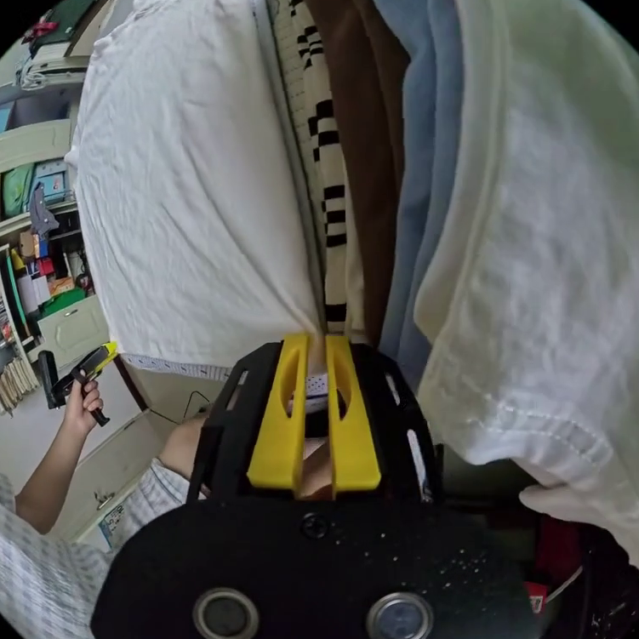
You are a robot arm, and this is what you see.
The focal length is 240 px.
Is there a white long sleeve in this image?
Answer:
Yes.
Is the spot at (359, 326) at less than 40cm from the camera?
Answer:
Yes.
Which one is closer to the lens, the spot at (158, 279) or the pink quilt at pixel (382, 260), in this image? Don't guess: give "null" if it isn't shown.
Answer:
null
